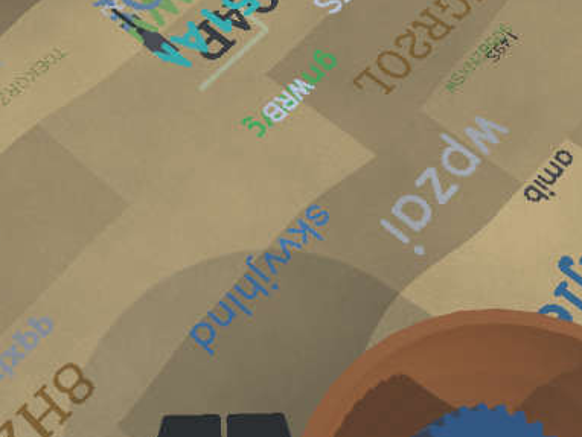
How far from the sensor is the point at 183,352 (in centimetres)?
16.9

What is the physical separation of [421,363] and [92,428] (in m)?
0.074

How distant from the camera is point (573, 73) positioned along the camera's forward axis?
0.205 m

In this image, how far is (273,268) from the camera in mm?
178

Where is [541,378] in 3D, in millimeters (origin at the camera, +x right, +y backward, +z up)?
(53, -159, -34)

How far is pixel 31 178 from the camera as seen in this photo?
0.606ft

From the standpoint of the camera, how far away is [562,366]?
0.513 ft

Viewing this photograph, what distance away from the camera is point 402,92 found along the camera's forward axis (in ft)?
0.656

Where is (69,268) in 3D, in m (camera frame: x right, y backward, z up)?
(-0.055, -0.176, -0.012)

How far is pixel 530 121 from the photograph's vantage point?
198 mm

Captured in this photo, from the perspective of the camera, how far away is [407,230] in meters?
0.184
